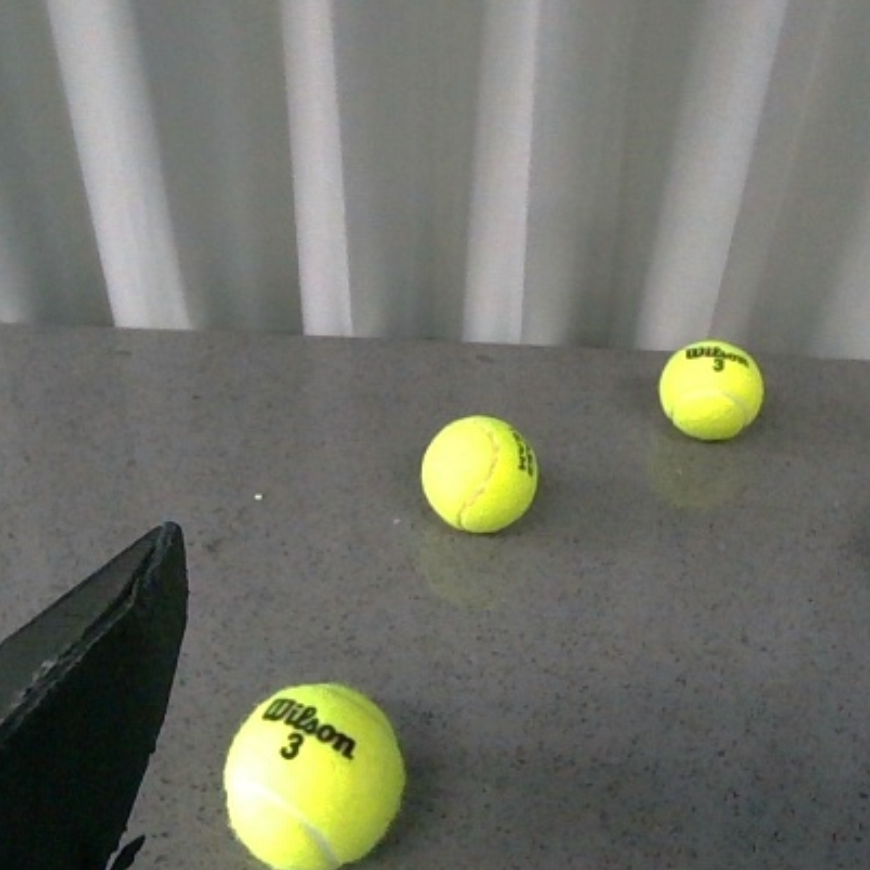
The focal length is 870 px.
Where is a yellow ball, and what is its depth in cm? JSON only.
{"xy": [312, 769], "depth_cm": 31.1}
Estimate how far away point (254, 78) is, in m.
0.622
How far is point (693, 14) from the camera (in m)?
0.590
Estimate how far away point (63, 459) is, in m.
0.553
